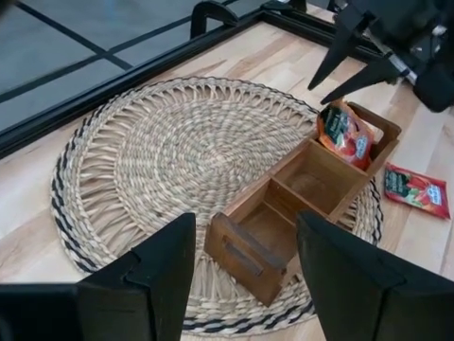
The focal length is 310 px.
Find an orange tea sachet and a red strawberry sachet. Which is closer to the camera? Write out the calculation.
Orange tea sachet: pixel (345, 133), depth ≈ 33.8 cm
Red strawberry sachet: pixel (414, 189), depth ≈ 37.4 cm
Depths: 33.8 < 37.4
Closer to the camera: orange tea sachet
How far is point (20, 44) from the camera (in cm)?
207.3
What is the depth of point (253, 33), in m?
0.622
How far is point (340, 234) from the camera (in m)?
0.084
